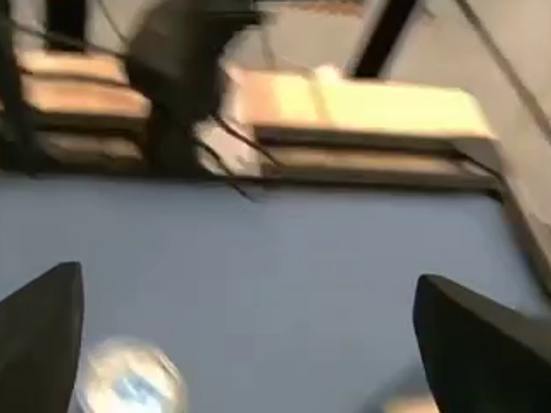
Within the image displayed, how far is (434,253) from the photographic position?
2.017 feet

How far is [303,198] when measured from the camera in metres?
0.621

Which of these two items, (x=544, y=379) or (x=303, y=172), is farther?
(x=303, y=172)

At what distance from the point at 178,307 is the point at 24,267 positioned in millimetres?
142

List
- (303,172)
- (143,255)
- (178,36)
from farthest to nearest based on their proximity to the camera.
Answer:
1. (303,172)
2. (143,255)
3. (178,36)

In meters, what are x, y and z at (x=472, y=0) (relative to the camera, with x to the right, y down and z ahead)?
(1.050, -1.115, 3.187)

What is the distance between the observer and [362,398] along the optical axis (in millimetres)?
497

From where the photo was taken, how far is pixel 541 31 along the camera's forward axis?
3131mm

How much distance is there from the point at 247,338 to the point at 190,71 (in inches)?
9.42

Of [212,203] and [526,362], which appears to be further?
[212,203]

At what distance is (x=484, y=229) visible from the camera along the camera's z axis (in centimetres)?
65.3

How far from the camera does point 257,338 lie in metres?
0.504

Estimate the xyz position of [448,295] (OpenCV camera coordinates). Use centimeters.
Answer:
(2.9, 1.5, 9.9)

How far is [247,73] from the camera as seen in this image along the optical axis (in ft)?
2.247

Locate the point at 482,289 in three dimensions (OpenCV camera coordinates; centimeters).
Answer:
(20.6, 8.4, 59.7)

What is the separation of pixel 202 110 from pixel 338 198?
7.82 inches

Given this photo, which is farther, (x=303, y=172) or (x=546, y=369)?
(x=303, y=172)

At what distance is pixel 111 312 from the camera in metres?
0.476

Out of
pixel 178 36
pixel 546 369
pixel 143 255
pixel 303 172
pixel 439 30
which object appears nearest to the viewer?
pixel 546 369

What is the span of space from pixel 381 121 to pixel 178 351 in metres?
0.369

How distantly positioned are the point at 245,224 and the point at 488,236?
271 mm

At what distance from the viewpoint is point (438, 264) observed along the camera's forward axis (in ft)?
1.982

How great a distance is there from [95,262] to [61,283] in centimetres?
43.1
